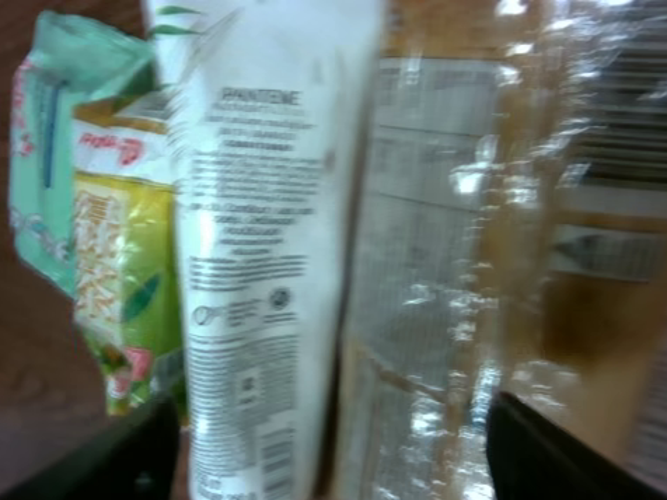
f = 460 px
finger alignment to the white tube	0.018 metres to the left and 0.063 metres up
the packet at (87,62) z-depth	0.193 metres
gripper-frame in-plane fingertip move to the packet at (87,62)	0.105 metres to the left and 0.064 metres up
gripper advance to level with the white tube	0.066 metres
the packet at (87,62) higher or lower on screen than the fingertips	higher
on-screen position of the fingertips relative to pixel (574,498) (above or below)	above
